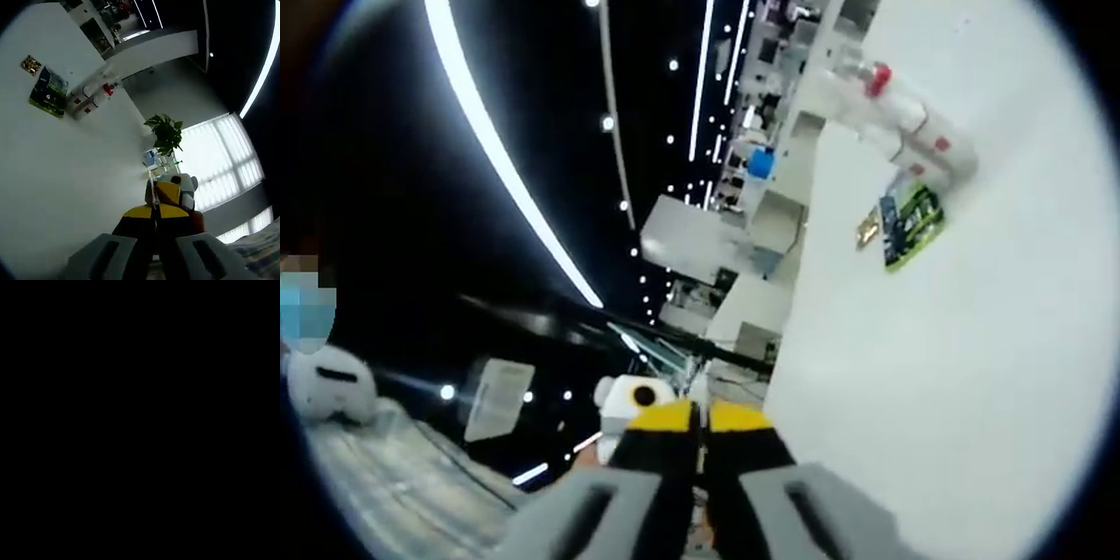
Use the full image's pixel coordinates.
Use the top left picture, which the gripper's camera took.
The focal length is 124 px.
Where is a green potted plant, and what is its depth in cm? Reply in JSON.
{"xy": [165, 133], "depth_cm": 103.0}
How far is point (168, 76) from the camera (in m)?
2.944
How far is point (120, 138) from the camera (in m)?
0.610
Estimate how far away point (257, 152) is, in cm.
203.4
